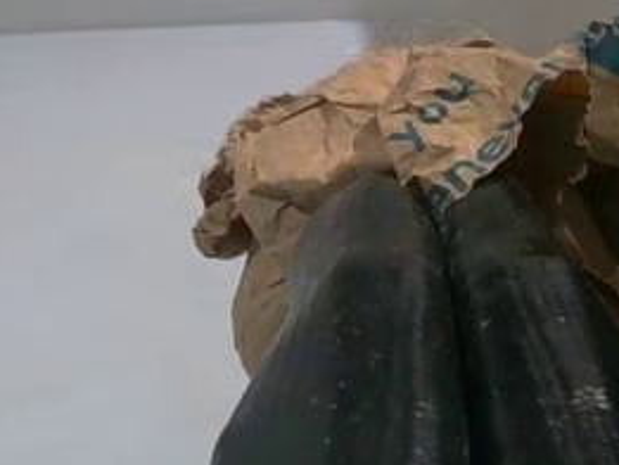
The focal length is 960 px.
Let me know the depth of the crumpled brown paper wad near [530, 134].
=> 10.8 cm
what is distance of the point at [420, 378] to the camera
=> 6.4 cm
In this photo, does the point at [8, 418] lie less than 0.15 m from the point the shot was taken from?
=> no
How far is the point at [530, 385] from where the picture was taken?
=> 6.5 cm
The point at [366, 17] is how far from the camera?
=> 88.2 cm
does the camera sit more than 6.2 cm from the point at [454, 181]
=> yes
